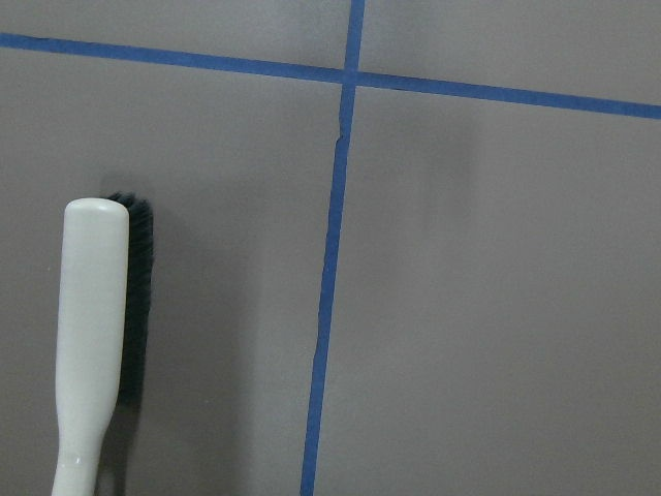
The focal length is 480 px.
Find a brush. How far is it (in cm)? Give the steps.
Location: (106, 240)
Opposite edges: (57, 342), (144, 348)
Span in pixels = √((144 − 57)² + (348 − 342)²) = 87 px
Physical span ≈ 5.9 cm
Depth = focal length × physical span / span in pixels = 480 × 5.9 / 87 = 32.6 cm
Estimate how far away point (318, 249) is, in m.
0.35
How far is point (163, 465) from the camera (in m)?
0.35
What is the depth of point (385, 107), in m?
0.34
